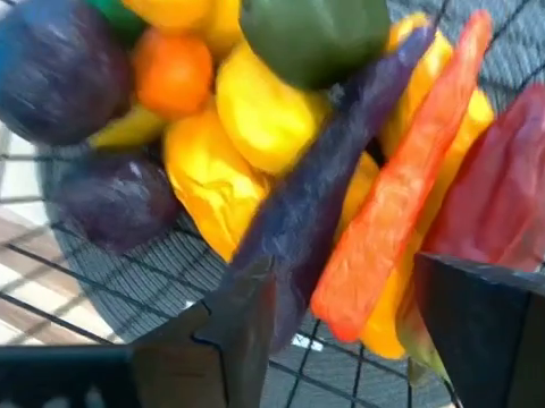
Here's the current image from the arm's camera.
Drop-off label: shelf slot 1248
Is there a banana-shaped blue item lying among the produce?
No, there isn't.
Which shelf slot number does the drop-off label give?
Slot 1248
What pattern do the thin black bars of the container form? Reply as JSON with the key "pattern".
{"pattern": "grid"}
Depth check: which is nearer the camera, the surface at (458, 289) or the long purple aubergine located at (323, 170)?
Pretty sure it's the surface at (458, 289).
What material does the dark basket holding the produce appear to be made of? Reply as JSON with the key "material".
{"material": "metal wire"}
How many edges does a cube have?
12 edges
